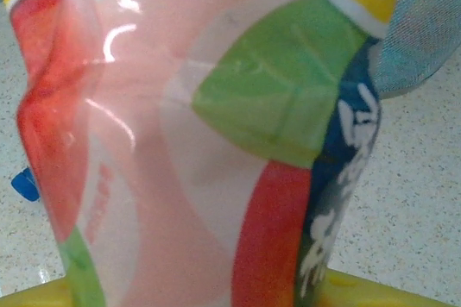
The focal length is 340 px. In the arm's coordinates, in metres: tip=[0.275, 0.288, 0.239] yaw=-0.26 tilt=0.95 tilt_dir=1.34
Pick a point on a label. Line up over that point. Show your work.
Label: at (182, 120)
Where the gripper would land: (205, 283)
Gap right in the image ≈ -0.001 m
Gap up in the image ≈ 0.015 m
Image right, in the arm's axes = (cos(yaw), sin(yaw)) = (cos(-0.26), sin(-0.26)) = (0.966, -0.257)
Image up, in the arm's axes = (-sin(yaw), cos(yaw)) = (0.257, 0.966)
Move = gap right · image right + gap up · image up = -0.001 · (0.966, -0.257) + 0.015 · (0.257, 0.966) = (0.003, 0.015) m
Target = tip + move = (0.275, 0.288) + (0.003, 0.015) = (0.278, 0.303) m
Distance to move = √(0.003² + 0.015²) = 0.015 m
Lined up to begin with (within 0.02 m)? 0.015 < 0.02, so yes
